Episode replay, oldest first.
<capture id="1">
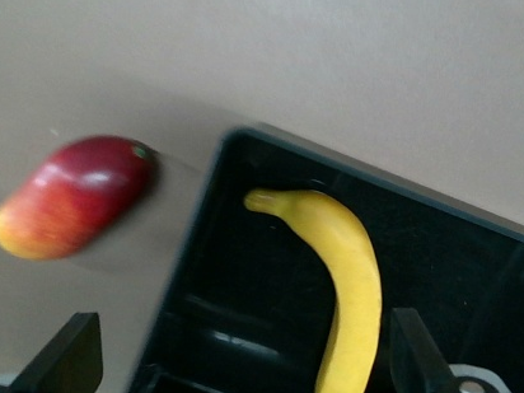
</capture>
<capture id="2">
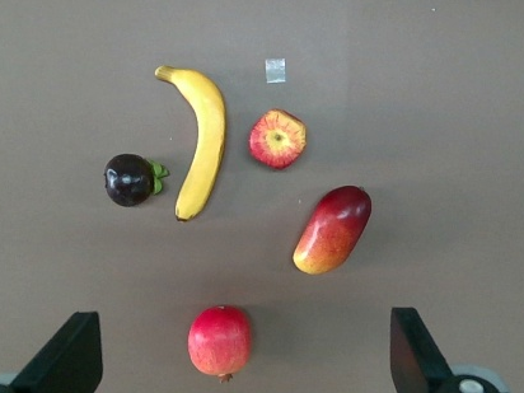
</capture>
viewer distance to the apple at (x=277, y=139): 22 inches
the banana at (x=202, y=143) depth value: 23 inches
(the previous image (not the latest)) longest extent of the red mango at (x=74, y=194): 5 inches
